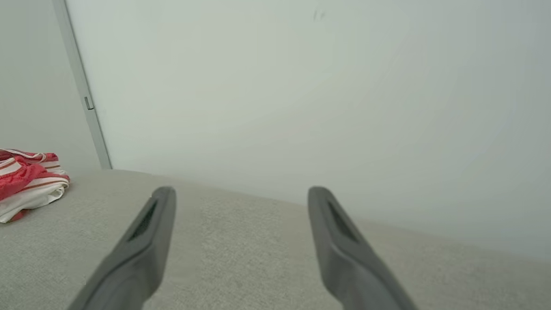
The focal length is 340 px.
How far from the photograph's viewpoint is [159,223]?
8.9 cm

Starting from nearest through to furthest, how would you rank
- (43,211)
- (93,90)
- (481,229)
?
(43,211) < (481,229) < (93,90)

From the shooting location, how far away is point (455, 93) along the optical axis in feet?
1.61

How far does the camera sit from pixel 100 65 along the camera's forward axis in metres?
0.84

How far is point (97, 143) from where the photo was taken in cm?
92.3

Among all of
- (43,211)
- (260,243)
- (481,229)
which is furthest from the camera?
(481,229)

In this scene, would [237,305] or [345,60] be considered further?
[345,60]

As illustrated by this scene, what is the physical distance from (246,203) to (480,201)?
0.34m

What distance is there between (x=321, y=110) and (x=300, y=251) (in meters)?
0.30

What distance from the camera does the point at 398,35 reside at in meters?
0.50

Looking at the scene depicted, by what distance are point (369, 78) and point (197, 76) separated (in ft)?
1.15

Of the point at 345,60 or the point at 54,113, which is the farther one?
the point at 54,113

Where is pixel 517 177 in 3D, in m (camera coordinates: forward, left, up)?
(0.483, -0.330, -0.032)

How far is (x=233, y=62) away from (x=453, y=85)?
370 mm

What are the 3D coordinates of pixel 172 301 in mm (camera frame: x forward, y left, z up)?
(287, 94, -134)

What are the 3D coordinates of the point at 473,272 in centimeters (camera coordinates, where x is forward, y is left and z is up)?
(33.4, -19.2, -11.5)

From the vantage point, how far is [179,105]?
0.75 meters

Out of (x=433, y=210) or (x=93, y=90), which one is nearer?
(x=433, y=210)

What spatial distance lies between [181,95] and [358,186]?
0.42 meters

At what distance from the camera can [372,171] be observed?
57.8cm

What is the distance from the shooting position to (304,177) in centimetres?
64.4

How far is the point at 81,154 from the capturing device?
0.89 meters

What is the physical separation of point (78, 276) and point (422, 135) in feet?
1.63
